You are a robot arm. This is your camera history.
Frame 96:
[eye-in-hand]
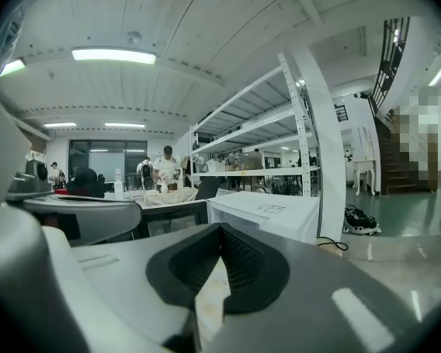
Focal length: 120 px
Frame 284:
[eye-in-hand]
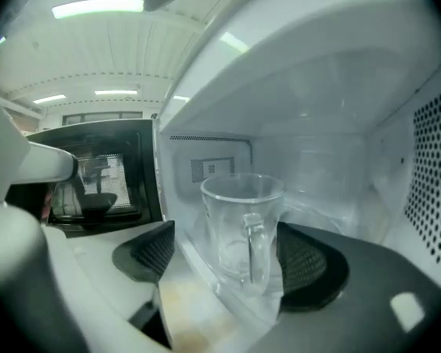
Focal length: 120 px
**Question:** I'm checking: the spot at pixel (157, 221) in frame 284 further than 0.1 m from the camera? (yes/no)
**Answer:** Yes

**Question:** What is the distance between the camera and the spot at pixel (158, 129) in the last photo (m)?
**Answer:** 0.19

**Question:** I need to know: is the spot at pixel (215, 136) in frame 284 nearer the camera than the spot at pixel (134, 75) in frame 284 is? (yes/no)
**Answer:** Yes

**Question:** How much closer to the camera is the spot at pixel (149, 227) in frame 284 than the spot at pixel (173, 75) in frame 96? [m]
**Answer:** 1.38

